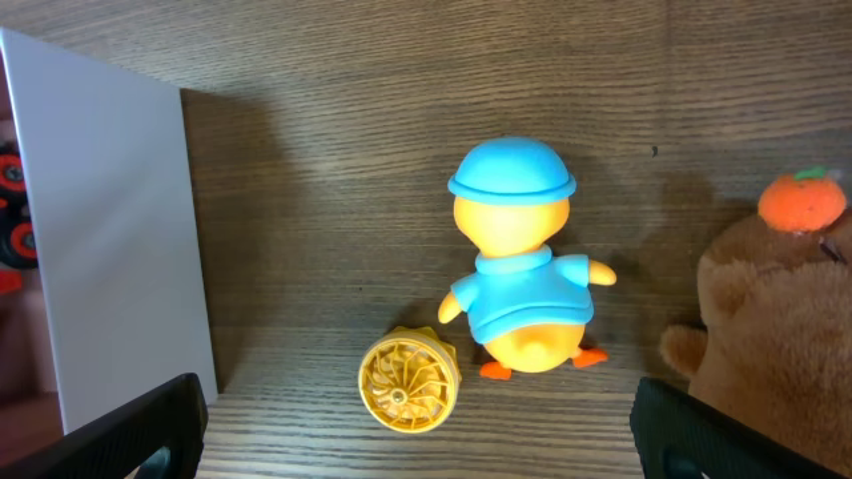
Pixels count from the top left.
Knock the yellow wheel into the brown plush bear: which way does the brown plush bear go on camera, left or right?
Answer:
Right
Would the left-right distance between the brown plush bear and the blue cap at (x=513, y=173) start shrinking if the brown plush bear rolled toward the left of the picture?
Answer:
Yes
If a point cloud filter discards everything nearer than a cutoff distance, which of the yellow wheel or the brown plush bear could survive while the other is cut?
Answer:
The yellow wheel
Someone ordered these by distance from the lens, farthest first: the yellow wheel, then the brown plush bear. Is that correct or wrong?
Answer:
Correct
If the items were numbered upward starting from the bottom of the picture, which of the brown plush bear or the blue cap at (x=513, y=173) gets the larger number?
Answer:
The blue cap
